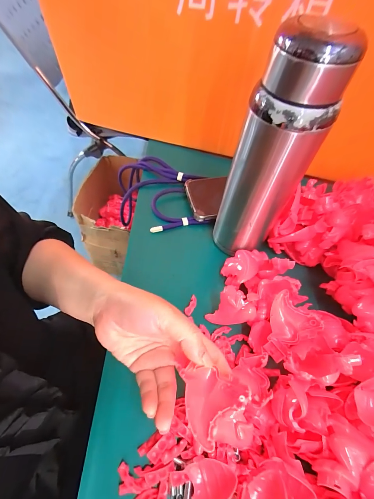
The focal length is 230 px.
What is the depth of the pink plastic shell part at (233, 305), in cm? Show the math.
Opposite edges: (204, 316), (256, 316)
Physical size ≈ 6.5 cm
Size in the image = 256 - 204 = 52 px
Depth = focal length · physical size / size in the image = 230 · 6.5 / 52 = 28.8 cm
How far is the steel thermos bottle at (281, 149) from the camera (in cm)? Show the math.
Opposite edges: (331, 18), (229, 254)
Physical size ≈ 29.5 cm
Size in the image = √((331 - 229)² + (254 - 18)²) = 257 px
Depth = focal length · physical size / size in the image = 230 · 29.5 / 257 = 26.4 cm
